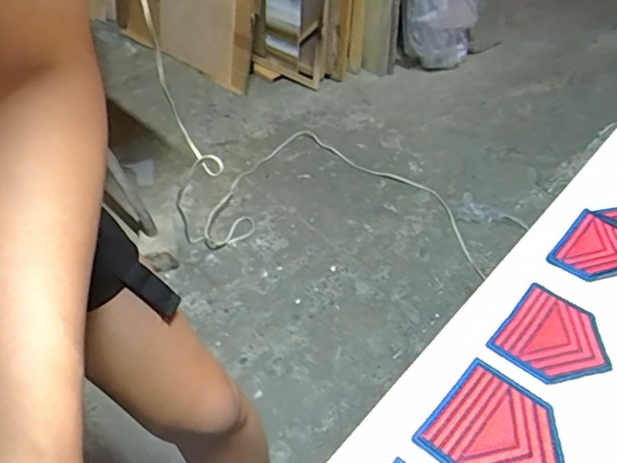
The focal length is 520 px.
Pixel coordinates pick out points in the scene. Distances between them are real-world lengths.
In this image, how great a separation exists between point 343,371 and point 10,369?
91.9 centimetres

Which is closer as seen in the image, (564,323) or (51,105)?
(51,105)

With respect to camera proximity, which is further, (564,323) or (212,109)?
(212,109)

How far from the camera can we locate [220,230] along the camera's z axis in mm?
1427

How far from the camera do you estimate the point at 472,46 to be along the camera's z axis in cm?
195.8

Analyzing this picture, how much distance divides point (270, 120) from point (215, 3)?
0.499m

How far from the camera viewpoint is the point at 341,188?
5.107ft

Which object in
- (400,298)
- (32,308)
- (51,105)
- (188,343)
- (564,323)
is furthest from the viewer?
(400,298)

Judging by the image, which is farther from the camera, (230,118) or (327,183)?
(230,118)

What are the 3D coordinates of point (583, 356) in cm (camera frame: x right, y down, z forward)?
(16.1, 7.3, 29.7)

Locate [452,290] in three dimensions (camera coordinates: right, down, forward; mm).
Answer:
(346, 141, 1239)

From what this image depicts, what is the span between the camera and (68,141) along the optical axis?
0.932ft

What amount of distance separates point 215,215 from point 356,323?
53.2 centimetres

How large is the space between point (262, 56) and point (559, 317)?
1.931 m

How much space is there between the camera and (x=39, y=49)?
0.902 ft

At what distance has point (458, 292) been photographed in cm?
123.1

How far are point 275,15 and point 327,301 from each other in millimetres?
1195

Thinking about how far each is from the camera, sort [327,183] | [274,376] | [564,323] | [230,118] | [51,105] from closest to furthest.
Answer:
[51,105], [564,323], [274,376], [327,183], [230,118]

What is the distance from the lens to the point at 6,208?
0.866 ft

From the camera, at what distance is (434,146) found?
1630mm

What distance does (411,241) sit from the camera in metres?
1.361

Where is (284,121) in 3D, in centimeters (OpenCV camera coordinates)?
(-8.4, -38.6, 184.9)

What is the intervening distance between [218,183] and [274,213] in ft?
0.729
